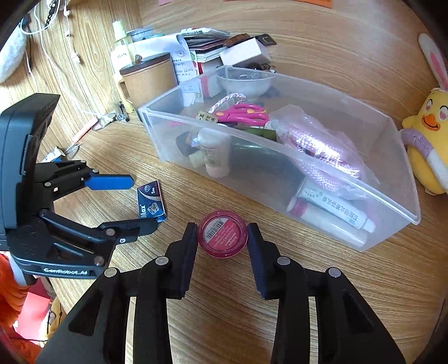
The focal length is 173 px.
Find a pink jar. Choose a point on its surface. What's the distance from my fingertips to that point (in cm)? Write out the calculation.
Where the fingertips would meet: pixel (222, 233), depth ≈ 12.9 cm
Pink jar: pixel (223, 234), depth ≈ 11.9 cm
Ahead = object depth - fingertip depth = 11.9 - 12.9 = -1.0 cm
Right of the fingertips ≈ 0.1 cm
Down from the fingertips ≈ -0.3 cm
Distance = sqrt(ahead^2 + right^2 + down^2) = sqrt((-1.0)^2 + 0.1^2 + (-0.3)^2) = 1.0 cm
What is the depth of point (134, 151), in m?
0.235
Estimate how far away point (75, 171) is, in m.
0.142
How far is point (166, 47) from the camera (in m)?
0.211
